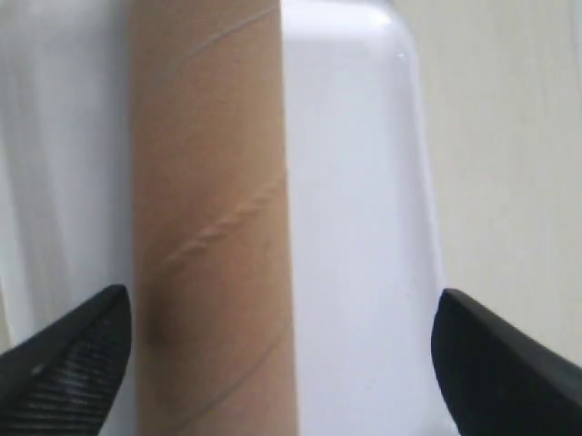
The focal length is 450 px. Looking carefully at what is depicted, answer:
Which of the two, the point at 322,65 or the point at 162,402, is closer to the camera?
the point at 162,402

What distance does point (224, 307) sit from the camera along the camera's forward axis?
5.11 inches

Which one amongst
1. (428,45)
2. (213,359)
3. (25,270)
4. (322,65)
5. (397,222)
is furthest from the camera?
(428,45)

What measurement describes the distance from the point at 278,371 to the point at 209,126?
0.250ft

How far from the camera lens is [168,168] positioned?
133 mm

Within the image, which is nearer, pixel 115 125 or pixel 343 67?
pixel 115 125

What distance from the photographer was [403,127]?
0.807 ft

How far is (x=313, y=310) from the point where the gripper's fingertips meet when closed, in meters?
0.094

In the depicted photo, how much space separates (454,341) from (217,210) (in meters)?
0.071

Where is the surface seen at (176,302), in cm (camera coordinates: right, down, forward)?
(-3.3, 3.0, 13.0)

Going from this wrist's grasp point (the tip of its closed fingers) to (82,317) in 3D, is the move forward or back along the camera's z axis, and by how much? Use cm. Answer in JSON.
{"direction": "back", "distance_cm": 2.5}

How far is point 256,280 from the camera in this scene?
0.437 feet

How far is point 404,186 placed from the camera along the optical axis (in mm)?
245

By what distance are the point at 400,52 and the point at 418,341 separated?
0.158 m

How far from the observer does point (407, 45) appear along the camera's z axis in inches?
9.65

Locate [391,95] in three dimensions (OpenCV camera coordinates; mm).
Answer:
(55, -56, 244)

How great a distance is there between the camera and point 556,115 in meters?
0.351

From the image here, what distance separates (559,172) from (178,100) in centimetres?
32.5

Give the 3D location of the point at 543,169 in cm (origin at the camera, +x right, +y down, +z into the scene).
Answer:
(18.9, -2.2, 33.6)

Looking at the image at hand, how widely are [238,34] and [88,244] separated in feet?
0.292

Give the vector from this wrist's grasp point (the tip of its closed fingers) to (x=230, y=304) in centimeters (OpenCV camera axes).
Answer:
(-1.7, -0.1, 1.0)

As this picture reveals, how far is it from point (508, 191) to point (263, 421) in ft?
0.814

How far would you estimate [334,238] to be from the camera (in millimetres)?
219

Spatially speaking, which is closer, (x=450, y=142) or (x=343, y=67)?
(x=343, y=67)

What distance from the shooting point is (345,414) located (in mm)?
218

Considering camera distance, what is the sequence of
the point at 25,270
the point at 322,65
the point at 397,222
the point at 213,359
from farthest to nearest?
the point at 397,222, the point at 322,65, the point at 25,270, the point at 213,359

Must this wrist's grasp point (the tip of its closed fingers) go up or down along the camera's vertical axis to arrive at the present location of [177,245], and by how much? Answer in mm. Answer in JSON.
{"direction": "up", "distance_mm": 18}
